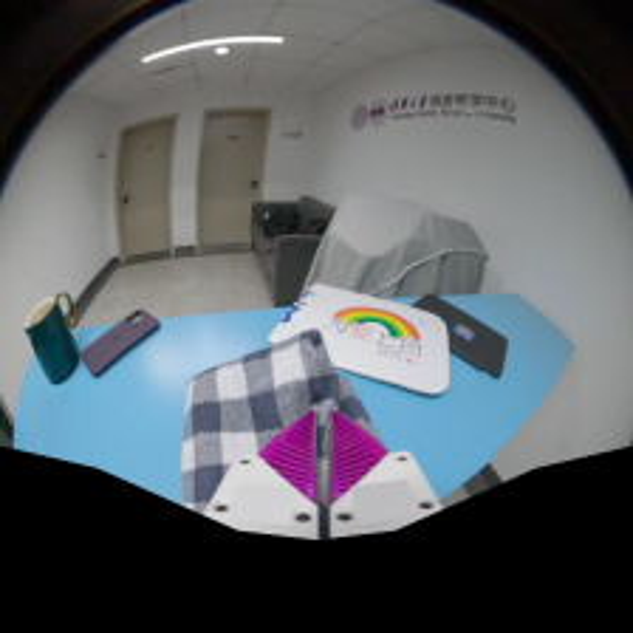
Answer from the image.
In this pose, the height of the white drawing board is 0.021 metres.
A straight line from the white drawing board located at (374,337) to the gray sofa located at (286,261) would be 1.385 metres long.
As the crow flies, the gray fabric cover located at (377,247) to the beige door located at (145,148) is 3.614 metres.
